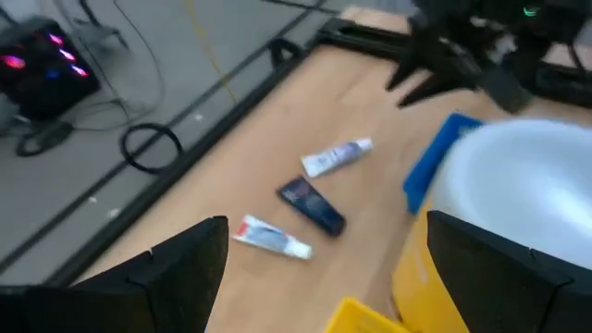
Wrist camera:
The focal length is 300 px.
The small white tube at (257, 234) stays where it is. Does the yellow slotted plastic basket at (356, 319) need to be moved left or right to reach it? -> Left.
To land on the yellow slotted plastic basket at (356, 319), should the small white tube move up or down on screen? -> Down.
